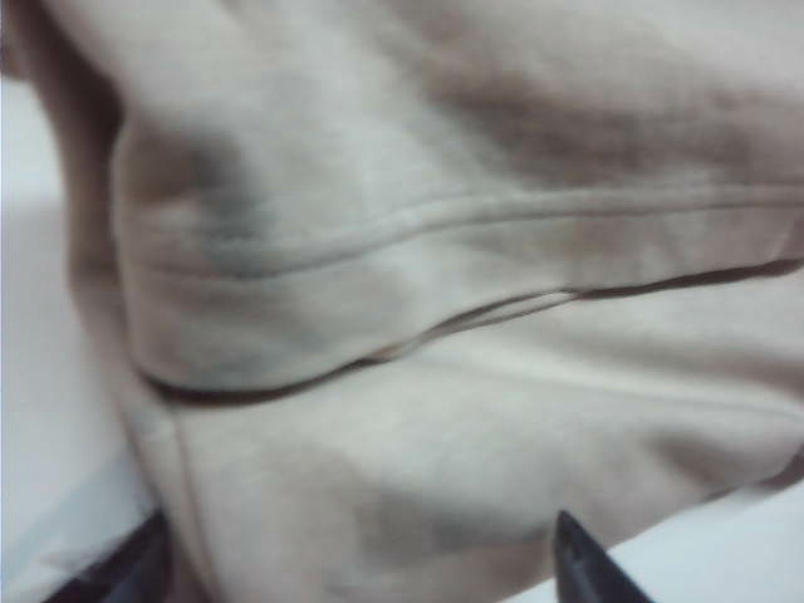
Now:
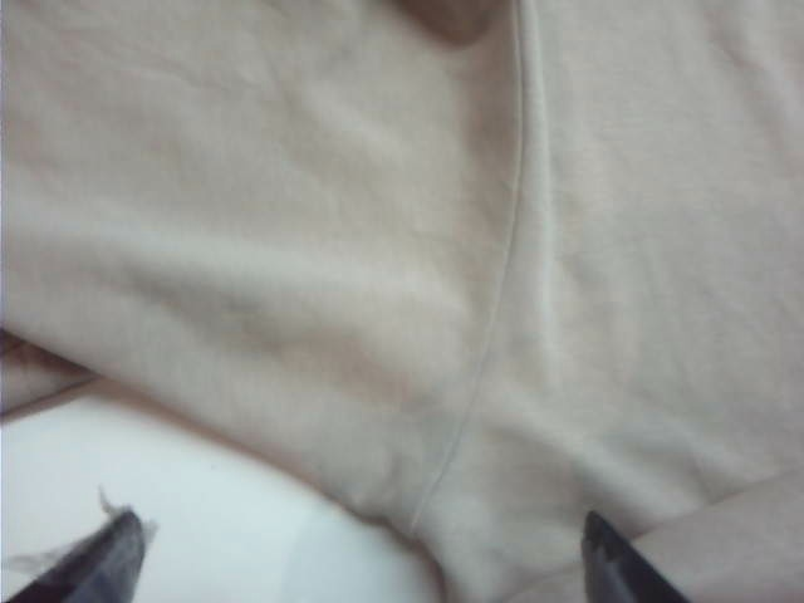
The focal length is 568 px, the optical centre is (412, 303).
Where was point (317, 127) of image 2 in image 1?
out of view
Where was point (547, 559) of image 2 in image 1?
out of view
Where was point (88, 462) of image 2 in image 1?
out of view
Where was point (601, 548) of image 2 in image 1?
on the gripper
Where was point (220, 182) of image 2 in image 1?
out of view
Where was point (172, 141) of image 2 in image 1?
out of view
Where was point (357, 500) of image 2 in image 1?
out of view
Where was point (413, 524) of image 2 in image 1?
out of view
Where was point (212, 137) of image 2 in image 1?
out of view
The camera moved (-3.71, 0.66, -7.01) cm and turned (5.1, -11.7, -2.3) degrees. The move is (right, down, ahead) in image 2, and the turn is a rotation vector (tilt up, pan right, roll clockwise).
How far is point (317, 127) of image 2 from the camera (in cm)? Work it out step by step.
In image 1: out of view, so can't triangulate
Depth by eye: about 18.7 cm
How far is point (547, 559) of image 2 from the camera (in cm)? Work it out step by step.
In image 1: out of view, so can't triangulate
Depth by eye: about 17.4 cm
